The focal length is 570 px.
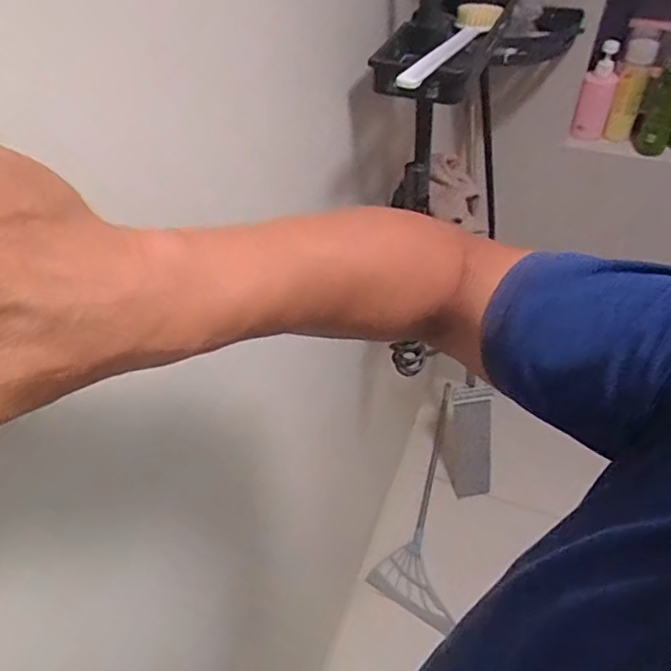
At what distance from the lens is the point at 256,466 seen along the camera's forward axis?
1570 mm

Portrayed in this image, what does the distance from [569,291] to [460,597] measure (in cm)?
154.4

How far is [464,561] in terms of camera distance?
5.460ft

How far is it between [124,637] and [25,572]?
0.260 meters

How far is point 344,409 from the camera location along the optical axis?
1.618m

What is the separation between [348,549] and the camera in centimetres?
159.1

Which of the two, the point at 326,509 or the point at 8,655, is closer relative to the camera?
the point at 8,655

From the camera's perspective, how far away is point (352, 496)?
5.361ft

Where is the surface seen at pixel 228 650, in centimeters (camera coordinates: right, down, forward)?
(-25.9, 76.2, 138.6)

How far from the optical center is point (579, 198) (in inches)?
51.26

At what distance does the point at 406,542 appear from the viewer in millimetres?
1641

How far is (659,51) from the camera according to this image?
3.667 ft

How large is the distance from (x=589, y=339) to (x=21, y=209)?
27.4 centimetres

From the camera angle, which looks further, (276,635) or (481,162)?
(276,635)

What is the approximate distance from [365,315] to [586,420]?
140 mm

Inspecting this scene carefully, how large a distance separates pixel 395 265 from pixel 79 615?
1228 millimetres

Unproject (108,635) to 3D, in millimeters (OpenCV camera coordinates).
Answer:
(-492, 649, 1241)

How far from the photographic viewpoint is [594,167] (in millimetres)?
1230

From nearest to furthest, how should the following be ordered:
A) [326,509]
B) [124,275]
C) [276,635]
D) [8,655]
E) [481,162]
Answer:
[124,275]
[481,162]
[8,655]
[276,635]
[326,509]

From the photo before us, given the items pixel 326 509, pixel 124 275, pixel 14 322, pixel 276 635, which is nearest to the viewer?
pixel 14 322

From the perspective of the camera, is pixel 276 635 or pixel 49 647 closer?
pixel 49 647

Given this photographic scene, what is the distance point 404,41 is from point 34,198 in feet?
1.986

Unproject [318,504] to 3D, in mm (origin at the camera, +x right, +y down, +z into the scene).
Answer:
(-48, 471, 1599)
